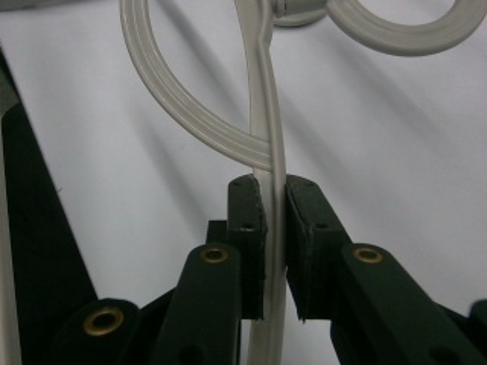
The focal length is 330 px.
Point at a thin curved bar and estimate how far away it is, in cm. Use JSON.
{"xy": [393, 38], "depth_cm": 10.0}
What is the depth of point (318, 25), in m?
0.201
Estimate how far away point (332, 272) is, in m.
0.073
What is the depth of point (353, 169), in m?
0.167
